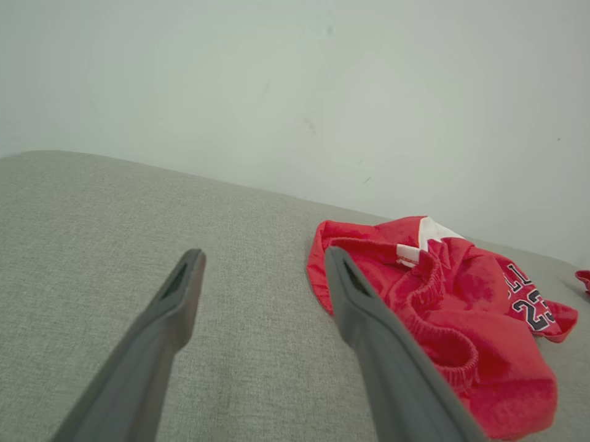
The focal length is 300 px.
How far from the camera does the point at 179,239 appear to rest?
0.28 metres

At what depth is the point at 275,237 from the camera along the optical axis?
0.33 meters

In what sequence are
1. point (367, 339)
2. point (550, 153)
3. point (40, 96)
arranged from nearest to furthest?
point (367, 339), point (40, 96), point (550, 153)

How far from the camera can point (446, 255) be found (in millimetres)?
307

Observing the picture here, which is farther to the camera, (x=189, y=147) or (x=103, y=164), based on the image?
(x=189, y=147)

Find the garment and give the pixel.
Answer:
[453, 306]

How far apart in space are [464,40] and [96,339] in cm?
72.8

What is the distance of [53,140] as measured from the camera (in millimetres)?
574

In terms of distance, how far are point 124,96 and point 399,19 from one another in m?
0.53

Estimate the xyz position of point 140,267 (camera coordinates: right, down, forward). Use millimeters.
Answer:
(-125, 38, 234)

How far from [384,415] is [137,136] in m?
0.67

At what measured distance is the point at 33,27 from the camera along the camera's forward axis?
1.544 ft

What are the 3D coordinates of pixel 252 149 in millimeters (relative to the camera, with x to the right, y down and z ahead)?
(-88, -152, 634)

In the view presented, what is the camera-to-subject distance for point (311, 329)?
0.24m

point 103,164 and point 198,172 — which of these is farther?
point 198,172

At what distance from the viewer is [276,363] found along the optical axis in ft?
0.67

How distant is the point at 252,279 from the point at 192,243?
68mm

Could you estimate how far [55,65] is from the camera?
507mm
